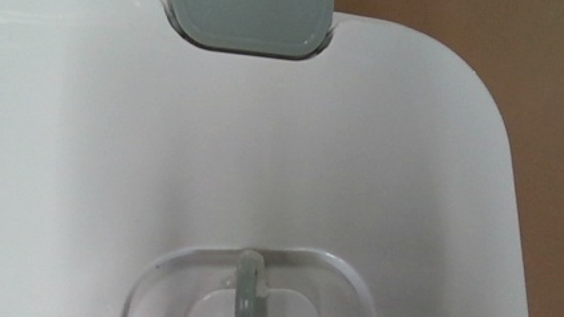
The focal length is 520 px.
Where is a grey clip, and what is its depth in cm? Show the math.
Pixel: (225, 14)
Opposite edges: (170, 5), (329, 29)
Size in pixels = √((329 − 170)² + (29 − 5)²) = 161 px
Physical size ≈ 6.6 cm
Depth = focal length × physical size ÷ size in pixels = 520 × 6.6 ÷ 161 = 21.3 cm
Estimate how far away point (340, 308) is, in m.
0.216
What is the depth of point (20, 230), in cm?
18.6
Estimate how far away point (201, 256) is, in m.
0.207
